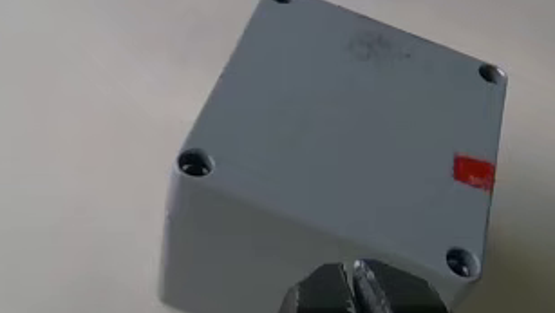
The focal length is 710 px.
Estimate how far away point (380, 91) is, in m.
0.188
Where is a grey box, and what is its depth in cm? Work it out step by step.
Position in the image: (346, 134)
Opposite edges: (190, 132), (484, 238)
Apparent span = √((484 − 190)² + (238 − 132)²) = 313 px
True span ≈ 7.3 cm
Distance from the camera = focal length × true span / apparent span = 710 × 7.3 / 313 = 16.6 cm
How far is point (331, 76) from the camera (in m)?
0.187
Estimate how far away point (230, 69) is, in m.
0.180
